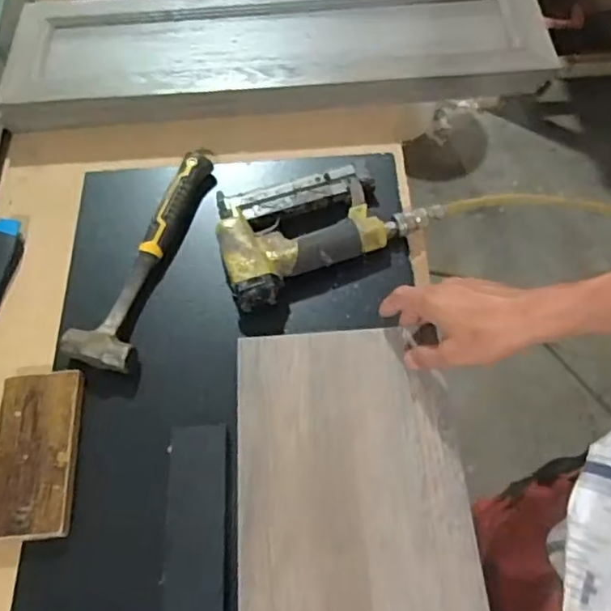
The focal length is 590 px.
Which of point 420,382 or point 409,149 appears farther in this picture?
point 409,149

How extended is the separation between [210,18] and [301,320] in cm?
45.1

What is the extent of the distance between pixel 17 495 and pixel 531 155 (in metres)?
1.79

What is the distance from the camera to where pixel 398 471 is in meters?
0.51

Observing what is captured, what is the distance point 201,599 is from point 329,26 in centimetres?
67.3

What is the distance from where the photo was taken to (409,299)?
1.703 ft

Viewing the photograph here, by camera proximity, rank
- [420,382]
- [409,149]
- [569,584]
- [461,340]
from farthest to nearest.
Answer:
[409,149]
[420,382]
[461,340]
[569,584]

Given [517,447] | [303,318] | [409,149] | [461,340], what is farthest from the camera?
[409,149]

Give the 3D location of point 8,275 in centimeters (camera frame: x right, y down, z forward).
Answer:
(-32.9, -3.3, 64.6)

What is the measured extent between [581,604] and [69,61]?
0.77 m

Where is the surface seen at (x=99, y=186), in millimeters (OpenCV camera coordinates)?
(-248, -143, 704)

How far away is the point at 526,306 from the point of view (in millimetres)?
446

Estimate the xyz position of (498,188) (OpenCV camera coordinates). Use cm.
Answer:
(59.2, -35.9, 183.9)

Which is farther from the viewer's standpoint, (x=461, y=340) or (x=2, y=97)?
(x=2, y=97)

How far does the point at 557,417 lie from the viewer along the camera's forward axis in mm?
1460

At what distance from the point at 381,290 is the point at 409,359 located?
10.9 cm

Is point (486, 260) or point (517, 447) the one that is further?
point (486, 260)

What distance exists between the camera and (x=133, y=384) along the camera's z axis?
587 millimetres

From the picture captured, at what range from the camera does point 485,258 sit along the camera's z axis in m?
1.66

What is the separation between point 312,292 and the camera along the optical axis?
0.63 meters

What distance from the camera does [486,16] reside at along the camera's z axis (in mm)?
767

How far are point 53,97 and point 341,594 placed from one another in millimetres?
621

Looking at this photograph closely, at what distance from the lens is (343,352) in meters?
0.57
